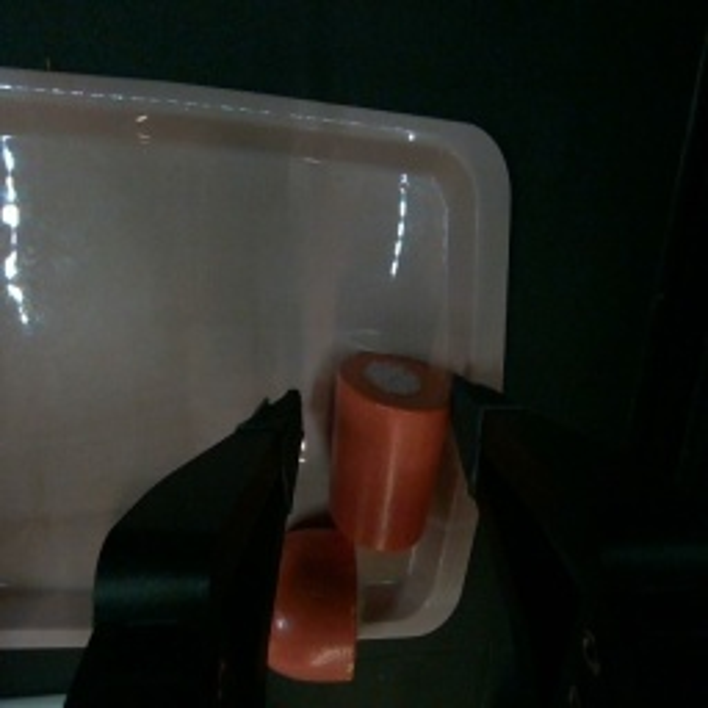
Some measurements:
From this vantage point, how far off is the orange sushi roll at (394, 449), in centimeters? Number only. 13.2
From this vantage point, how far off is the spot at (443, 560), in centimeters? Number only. 16.3
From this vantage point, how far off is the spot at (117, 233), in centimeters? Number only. 13.4
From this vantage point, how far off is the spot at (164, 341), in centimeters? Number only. 14.2
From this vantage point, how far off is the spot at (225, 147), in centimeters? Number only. 13.0
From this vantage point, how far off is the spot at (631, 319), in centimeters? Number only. 15.4
